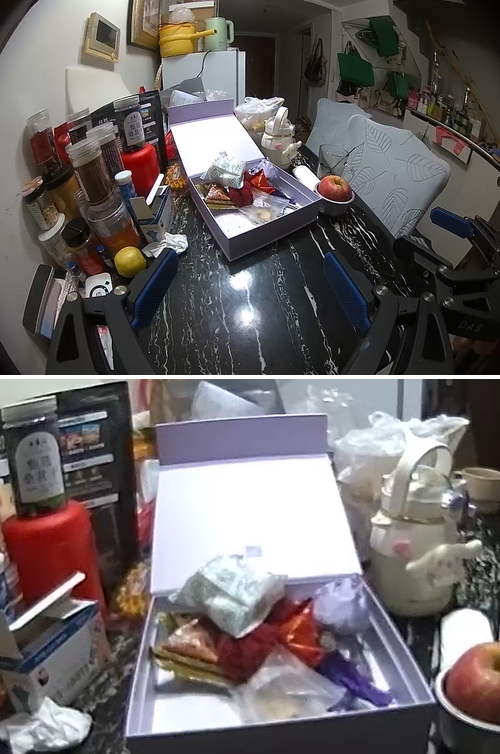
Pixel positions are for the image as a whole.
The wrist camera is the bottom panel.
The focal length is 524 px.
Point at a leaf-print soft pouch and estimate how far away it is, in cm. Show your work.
Pixel: (235, 590)
Opposite edges: (198, 568), (268, 614)
Apparent span = √((268 - 198)² + (614 - 568)²) = 84 px
Actual span ≈ 8.0 cm
Distance from the camera = focal length · actual span / apparent span = 524 · 8.0 / 84 = 49.9 cm
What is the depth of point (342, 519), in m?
0.599
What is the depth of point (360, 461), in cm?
63.2
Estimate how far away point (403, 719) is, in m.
0.370
